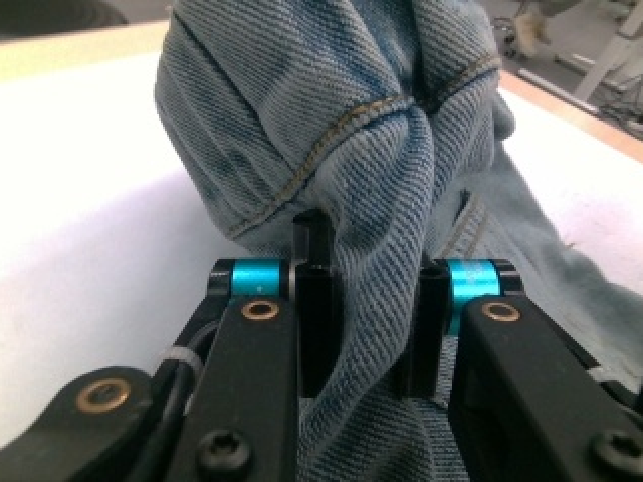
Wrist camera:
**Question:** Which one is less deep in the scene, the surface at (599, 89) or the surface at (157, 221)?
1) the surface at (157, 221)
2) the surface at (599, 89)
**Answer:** 1

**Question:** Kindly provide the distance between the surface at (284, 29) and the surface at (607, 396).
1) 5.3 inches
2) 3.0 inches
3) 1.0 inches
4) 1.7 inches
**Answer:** 2

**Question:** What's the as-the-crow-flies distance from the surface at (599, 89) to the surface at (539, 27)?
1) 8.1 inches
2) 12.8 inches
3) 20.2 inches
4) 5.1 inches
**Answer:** 3

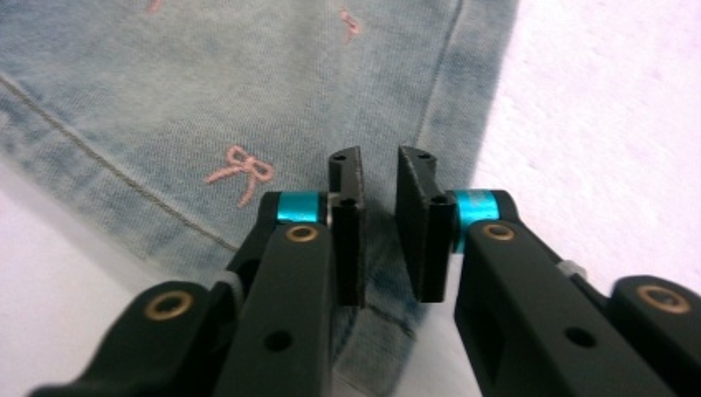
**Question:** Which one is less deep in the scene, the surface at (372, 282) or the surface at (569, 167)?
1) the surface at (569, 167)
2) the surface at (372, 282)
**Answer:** 2

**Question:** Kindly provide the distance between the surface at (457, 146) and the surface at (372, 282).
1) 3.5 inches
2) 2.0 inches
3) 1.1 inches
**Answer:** 2

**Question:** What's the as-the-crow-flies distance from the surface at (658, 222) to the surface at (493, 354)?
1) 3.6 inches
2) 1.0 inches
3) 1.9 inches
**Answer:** 1

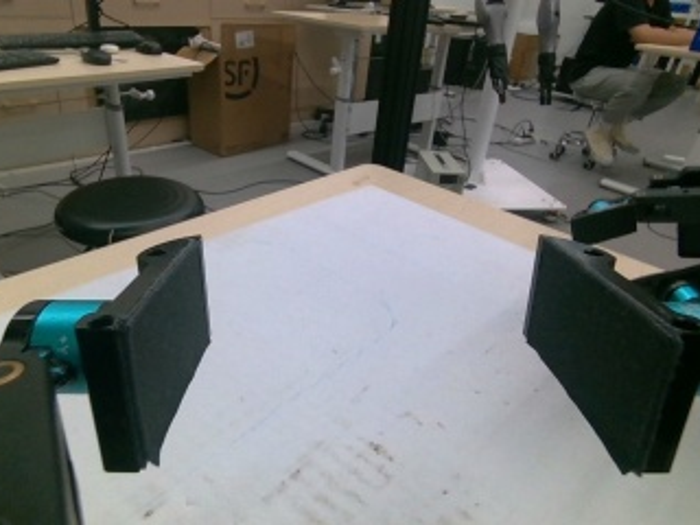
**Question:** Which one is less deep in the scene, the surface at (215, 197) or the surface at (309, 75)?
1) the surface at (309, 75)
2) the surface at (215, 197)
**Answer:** 2

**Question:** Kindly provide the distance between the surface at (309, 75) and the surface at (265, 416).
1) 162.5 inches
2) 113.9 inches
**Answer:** 2

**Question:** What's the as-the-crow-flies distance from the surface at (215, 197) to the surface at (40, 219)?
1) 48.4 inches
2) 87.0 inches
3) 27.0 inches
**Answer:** 3

